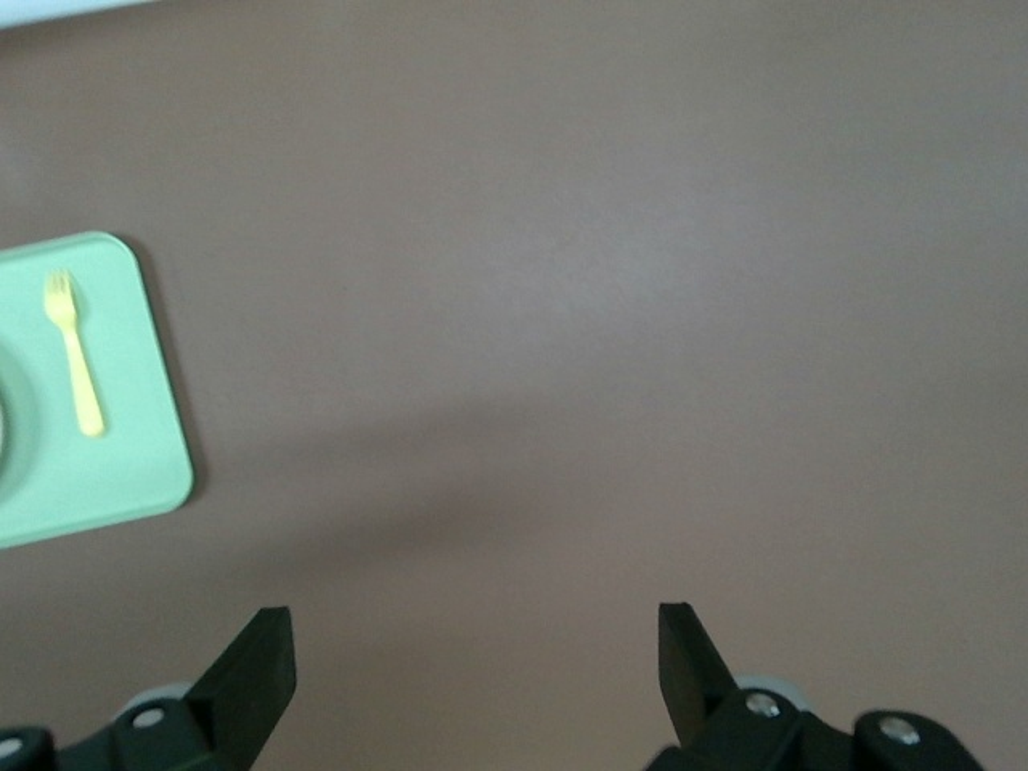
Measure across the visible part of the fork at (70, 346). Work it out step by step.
Physical size ≈ 15.7 cm
Edges: (53, 272), (91, 436)
Size in pixels = sqrt((91 - 53)^2 + (436 - 272)^2) = 168 px
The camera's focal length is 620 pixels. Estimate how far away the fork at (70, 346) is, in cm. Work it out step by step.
Depth = focal length * physical size / size in pixels = 620 * 15.7 / 168 = 57.9 cm
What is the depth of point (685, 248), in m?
0.576
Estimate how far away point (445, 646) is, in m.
0.607
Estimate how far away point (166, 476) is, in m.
0.589
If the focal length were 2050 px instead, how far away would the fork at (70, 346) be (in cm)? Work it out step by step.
Depth = focal length * physical size / size in pixels = 2050 * 15.7 / 168 = 191.6 cm
